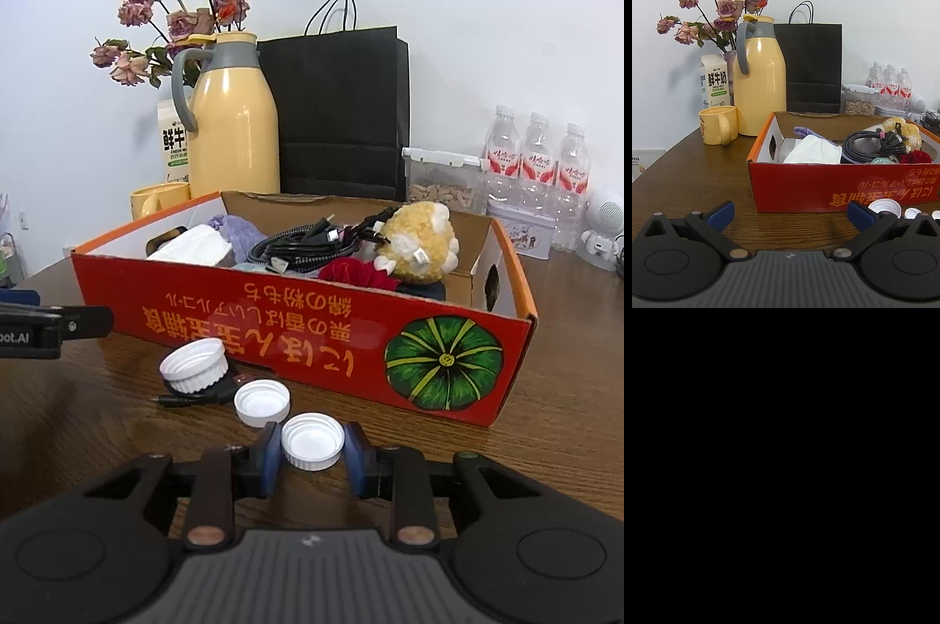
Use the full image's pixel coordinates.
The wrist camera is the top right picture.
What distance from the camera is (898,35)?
481 mm

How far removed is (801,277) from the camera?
4.6 centimetres

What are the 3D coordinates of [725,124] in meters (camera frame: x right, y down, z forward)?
(-0.126, -0.061, 0.352)

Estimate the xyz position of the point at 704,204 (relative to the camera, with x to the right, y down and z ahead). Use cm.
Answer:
(-11.2, 6.8, 21.8)

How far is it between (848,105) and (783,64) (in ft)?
0.80

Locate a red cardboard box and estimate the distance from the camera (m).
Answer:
(840, 187), 0.179 m

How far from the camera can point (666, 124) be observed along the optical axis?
2.336 feet

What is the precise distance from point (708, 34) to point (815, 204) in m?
0.61

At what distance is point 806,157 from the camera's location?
0.769 feet

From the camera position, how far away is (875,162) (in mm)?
202

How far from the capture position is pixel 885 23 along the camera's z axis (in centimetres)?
46.8

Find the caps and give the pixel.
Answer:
[886,208]

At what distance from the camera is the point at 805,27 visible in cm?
44.0

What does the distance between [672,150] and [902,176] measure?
473 millimetres

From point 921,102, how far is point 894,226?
71.3 cm

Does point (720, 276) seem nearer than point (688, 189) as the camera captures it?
Yes

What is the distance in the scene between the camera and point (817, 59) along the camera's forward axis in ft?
1.57

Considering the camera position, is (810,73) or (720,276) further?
(810,73)

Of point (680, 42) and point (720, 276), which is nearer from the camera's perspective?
point (720, 276)

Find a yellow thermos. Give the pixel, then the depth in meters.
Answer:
(759, 78), 0.381 meters
